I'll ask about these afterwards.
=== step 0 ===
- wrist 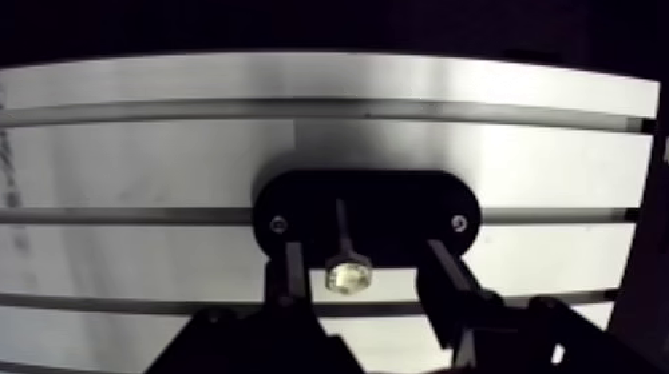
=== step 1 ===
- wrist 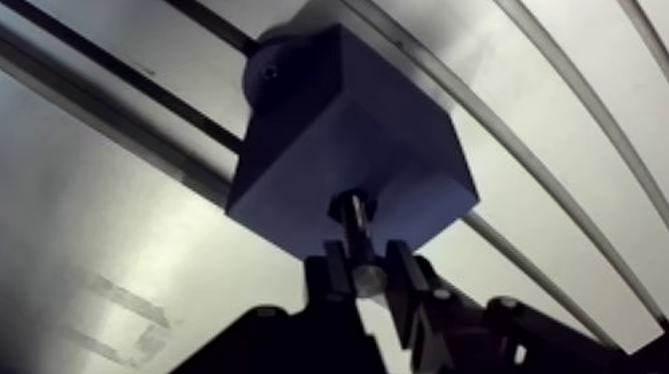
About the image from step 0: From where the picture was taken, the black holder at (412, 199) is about 227mm away.
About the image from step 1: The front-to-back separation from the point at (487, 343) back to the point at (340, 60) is 85mm.
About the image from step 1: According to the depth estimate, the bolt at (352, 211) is 193mm from the camera.
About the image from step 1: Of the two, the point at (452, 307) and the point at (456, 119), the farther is the point at (456, 119).
